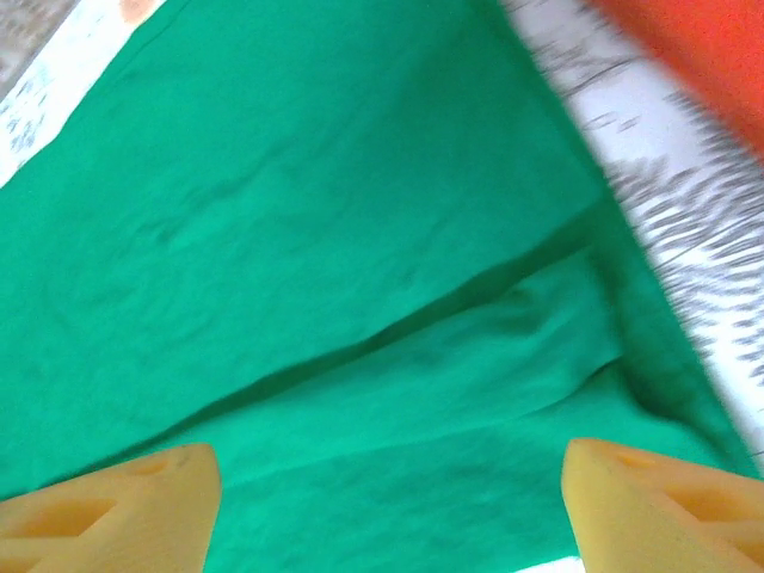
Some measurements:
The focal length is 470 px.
Find the left/right offset of the green cloth at (322, 244) relative to the tips of the gripper. [centimeters] 2.9 to the left
Along the gripper's pointing direction, how far is the fingertip plane from the green cloth at (322, 244), in centimeters? 13.5
